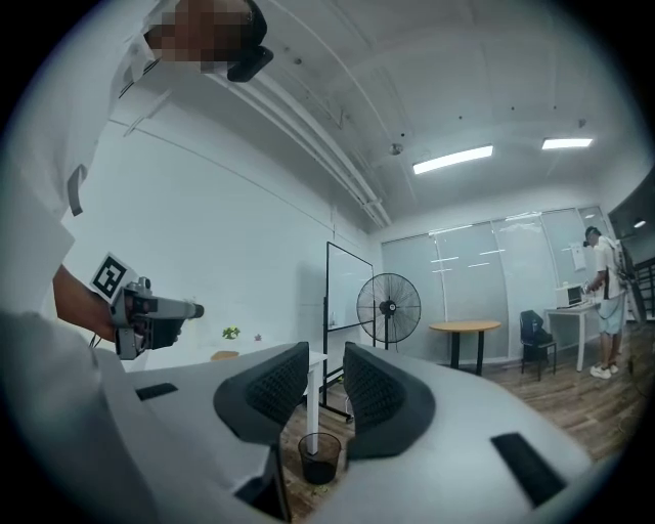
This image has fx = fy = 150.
The spot at (x=382, y=214) appears at a camera distance of 2.80 m.
Ranking the spot at (x=435, y=220) and the spot at (x=216, y=303) by depth, the farther comes out as the spot at (x=435, y=220).
Of the spot at (x=468, y=261) and the spot at (x=362, y=233), the shallower in depth is the spot at (x=468, y=261).
The photo places the spot at (x=189, y=335) at a depth of 0.75 m.
The spot at (x=435, y=220) lies at a distance from the spot at (x=362, y=233) of about 1.53 m.
